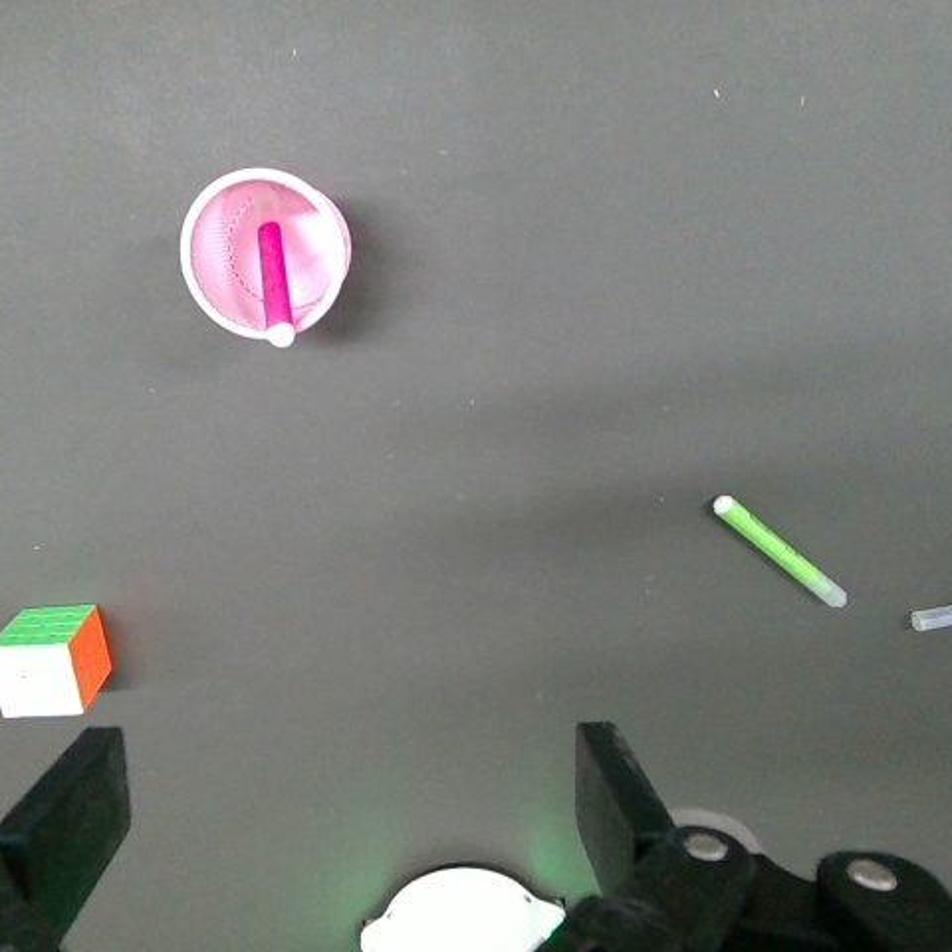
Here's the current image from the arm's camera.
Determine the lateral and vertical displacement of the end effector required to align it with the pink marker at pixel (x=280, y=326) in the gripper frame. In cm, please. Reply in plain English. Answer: Lining the jaws up with the pink marker at pixel (x=280, y=326) requires a translation of 5.6 centimeters left and 12.5 centimeters up.
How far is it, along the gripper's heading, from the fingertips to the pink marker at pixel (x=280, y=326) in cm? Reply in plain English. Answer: In the pointing direction, the distance still to close between the jaws and the pink marker at pixel (x=280, y=326) is 26.0 centimeters.
